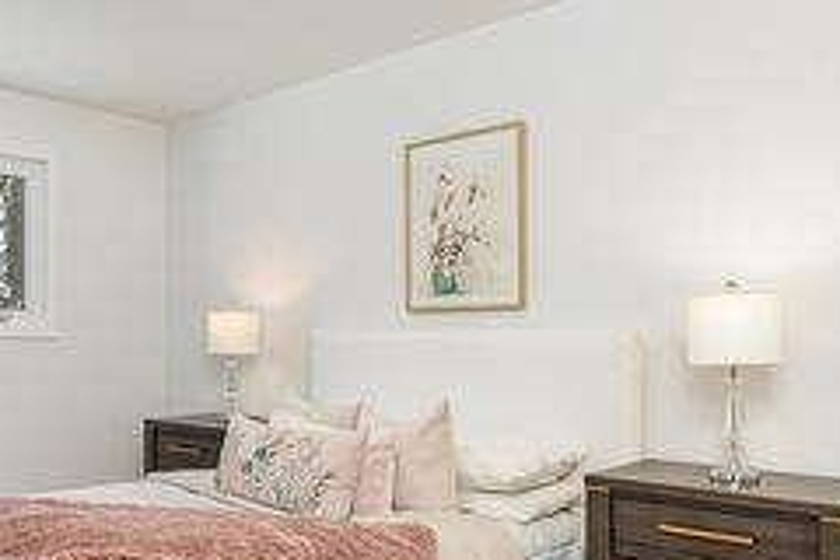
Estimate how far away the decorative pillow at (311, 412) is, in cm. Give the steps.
Opposite edges: (271, 410), (362, 418)
Real span ≈ 35.4 cm
Apparent span = sqrt((362 - 271)^2 + (418 - 410)^2) = 91 px
Focal length ≈ 880 px
Depth = focal length * real span / apparent span = 880 * 35.4 / 91 = 342.3 cm
